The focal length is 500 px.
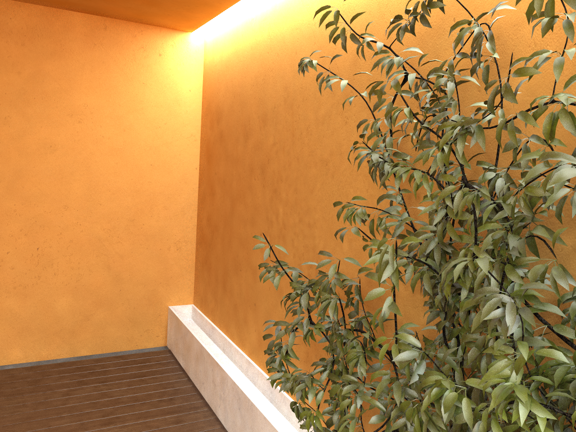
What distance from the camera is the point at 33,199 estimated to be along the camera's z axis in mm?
4191

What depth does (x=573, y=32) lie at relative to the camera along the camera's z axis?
1207 millimetres

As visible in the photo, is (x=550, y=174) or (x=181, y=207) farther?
(x=181, y=207)

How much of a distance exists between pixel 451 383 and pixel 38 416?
127 inches

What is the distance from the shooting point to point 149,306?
15.6 ft

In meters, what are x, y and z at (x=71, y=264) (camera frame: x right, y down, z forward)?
(-1.91, 0.43, 4.40)

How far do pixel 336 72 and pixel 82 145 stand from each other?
261cm

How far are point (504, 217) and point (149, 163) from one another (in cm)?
365

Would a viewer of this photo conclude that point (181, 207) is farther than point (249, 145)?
Yes

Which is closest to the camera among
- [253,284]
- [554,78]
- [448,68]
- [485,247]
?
[485,247]

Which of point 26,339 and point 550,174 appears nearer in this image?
point 550,174

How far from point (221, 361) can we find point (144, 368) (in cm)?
82

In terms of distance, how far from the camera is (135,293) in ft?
15.4

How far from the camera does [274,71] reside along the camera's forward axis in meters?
3.37

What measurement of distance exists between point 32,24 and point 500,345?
4.26 metres

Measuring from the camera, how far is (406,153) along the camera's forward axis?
2.20m

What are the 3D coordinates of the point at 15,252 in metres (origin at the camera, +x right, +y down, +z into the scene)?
(-2.28, 0.30, 4.18)

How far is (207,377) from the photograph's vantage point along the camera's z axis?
3802 millimetres

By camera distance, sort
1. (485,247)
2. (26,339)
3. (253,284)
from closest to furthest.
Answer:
(485,247), (253,284), (26,339)

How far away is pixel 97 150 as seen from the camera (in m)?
4.37

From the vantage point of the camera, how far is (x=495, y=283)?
1312mm

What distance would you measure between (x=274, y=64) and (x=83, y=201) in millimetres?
2169

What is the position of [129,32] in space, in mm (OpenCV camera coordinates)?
(-1388, -1610, 4374)
